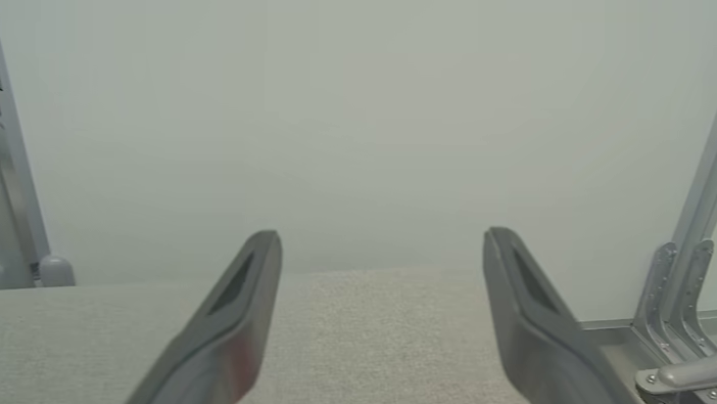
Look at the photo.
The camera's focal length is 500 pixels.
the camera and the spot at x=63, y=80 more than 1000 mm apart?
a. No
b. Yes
a.
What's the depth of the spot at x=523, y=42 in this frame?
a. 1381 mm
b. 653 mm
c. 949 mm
b.
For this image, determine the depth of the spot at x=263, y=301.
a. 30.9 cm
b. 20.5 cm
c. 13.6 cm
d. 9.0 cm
d.
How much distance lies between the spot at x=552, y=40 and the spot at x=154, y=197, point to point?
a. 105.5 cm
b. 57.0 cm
b.
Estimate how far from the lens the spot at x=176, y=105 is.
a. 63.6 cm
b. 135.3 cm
a.
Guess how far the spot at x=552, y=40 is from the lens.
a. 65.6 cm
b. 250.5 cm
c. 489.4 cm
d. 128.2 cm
a.
